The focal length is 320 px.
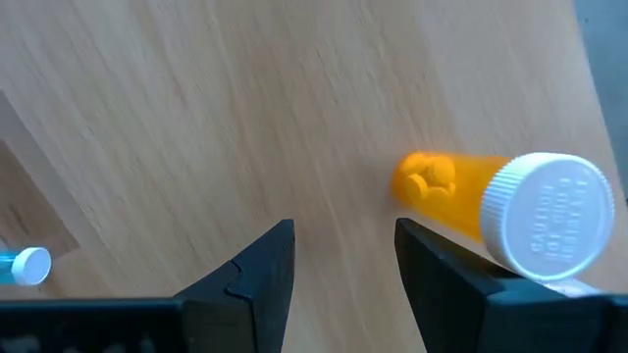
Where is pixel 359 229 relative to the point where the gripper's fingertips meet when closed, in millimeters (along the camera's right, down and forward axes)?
(5, 2, 14)

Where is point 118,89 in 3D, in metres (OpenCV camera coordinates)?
(-0.066, -0.029, 0.103)

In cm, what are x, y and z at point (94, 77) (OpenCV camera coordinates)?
(-7.3, -3.2, 10.2)

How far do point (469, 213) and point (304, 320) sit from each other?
8.2cm

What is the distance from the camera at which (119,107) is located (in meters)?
0.10

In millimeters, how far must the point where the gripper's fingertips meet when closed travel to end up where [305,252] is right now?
22

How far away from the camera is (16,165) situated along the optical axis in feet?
0.76

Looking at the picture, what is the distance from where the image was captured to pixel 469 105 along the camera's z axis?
0.400ft

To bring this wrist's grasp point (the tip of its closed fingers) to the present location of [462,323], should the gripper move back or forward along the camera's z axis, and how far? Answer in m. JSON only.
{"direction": "back", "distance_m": 0.043}

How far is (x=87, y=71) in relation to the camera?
0.333ft

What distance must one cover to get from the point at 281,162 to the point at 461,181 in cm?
6.1

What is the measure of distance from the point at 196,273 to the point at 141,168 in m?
0.04

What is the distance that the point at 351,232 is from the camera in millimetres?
123

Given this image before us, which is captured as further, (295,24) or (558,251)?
(295,24)

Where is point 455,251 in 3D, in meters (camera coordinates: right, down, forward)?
(0.034, 0.018, 0.078)

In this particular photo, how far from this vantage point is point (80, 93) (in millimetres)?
102

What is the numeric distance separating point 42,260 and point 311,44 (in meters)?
0.27

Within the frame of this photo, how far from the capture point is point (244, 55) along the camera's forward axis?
0.11m

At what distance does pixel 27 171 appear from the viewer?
233 mm

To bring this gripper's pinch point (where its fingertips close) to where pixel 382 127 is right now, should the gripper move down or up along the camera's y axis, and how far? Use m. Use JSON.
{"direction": "up", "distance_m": 0.037}

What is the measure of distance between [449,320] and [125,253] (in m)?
0.11

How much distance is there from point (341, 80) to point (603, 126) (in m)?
0.11

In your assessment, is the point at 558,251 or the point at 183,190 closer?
the point at 558,251

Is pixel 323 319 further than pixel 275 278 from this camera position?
Yes

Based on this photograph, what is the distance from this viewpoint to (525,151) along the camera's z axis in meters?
0.13
